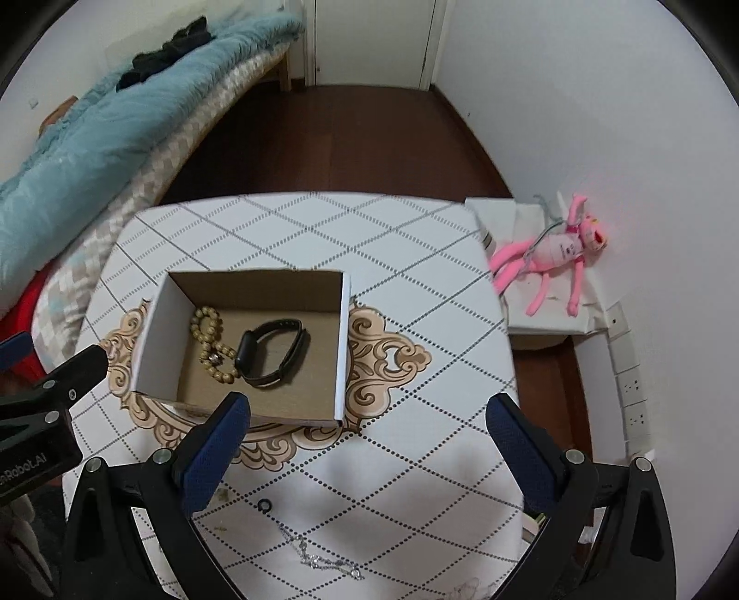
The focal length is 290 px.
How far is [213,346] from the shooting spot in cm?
25.5

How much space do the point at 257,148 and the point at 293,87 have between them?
3.116 ft

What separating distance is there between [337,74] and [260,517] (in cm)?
231.8

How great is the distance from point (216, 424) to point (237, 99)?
114.6 cm

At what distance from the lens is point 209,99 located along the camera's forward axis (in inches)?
22.57

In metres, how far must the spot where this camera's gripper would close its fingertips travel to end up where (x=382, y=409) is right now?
0.13

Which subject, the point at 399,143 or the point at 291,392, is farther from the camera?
the point at 399,143

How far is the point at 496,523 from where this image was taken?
20.0 centimetres

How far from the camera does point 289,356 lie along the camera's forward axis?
0.830 ft

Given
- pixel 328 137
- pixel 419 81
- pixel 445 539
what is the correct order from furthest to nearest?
pixel 419 81 > pixel 328 137 > pixel 445 539

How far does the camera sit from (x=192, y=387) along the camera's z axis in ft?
0.79

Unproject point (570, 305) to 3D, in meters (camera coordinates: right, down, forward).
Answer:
(0.514, -0.021, 0.587)

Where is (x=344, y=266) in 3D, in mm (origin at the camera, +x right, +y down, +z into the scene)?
(-26, -53, 317)

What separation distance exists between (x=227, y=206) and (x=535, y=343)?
75.3cm

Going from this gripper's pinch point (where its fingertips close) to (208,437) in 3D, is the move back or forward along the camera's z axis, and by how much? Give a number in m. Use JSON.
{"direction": "back", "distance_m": 0.058}

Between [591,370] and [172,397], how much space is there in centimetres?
90.7

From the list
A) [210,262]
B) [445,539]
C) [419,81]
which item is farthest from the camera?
[419,81]

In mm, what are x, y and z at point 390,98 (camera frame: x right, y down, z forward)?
(159, -1439, 1498)

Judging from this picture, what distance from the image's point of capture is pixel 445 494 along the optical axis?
0.22m

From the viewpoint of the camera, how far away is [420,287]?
31.2 cm

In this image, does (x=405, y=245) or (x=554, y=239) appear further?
(x=554, y=239)

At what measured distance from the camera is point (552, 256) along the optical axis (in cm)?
61.5

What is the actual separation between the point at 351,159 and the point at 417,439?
117.4cm

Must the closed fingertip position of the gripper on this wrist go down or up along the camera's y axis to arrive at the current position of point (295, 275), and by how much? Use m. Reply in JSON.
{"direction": "up", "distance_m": 0.069}

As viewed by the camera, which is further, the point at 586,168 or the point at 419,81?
the point at 419,81

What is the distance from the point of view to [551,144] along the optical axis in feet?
2.16

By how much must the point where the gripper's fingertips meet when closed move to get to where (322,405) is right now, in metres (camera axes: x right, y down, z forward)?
(-0.041, 0.046, 0.118)
